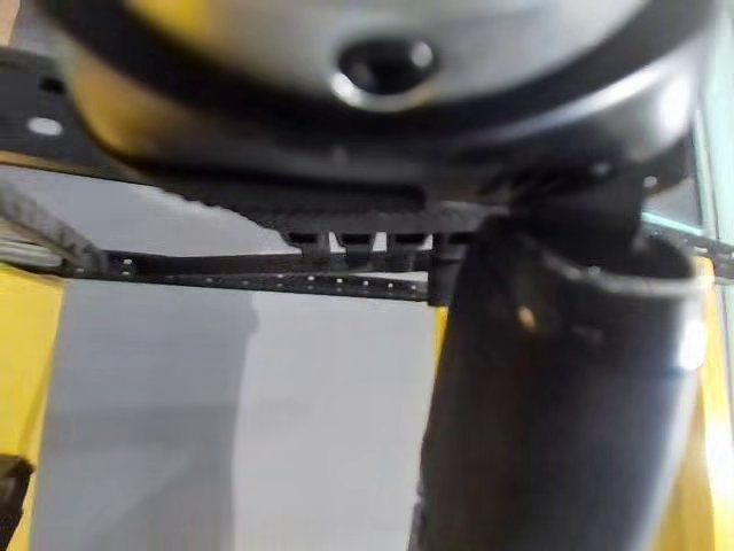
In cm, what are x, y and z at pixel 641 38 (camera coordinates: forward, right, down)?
(3.9, 3.0, -3.0)

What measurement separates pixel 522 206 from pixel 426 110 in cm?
2.1

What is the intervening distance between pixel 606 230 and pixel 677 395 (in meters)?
0.024

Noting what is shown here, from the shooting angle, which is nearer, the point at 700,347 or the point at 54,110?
the point at 700,347

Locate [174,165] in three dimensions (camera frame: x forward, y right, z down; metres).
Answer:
(0.059, -0.036, -0.022)

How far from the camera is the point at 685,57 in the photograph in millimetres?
57

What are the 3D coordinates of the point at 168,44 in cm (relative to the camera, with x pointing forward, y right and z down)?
(4.3, -2.7, -3.1)

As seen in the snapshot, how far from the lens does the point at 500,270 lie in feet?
0.170

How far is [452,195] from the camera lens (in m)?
0.056

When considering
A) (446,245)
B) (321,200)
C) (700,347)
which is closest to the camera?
(700,347)

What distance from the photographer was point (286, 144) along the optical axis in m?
0.050

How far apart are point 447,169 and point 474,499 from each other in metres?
0.054

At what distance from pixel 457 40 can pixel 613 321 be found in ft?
0.132

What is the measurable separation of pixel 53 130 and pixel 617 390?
20.0 cm

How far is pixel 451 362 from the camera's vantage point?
2.43 inches

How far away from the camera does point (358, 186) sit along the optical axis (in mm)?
56

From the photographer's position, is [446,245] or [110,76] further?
[446,245]

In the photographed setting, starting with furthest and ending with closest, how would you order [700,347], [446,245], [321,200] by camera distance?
1. [446,245]
2. [321,200]
3. [700,347]

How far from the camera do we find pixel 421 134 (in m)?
0.047

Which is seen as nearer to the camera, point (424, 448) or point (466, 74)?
point (466, 74)

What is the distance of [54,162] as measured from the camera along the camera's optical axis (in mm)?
143

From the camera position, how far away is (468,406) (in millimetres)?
58
